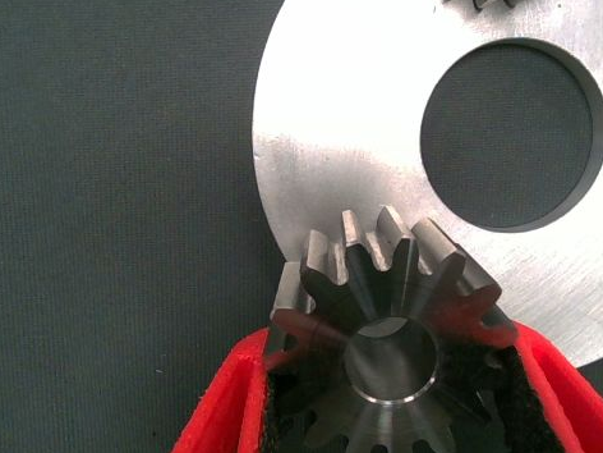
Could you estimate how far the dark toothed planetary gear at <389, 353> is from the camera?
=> 8.8cm or so.
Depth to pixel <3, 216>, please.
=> I'd say 13.8cm.
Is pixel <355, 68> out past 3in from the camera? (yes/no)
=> yes
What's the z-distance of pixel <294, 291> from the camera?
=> Approximately 8.5cm.
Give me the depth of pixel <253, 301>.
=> 13.9cm.
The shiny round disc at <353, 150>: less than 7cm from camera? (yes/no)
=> no
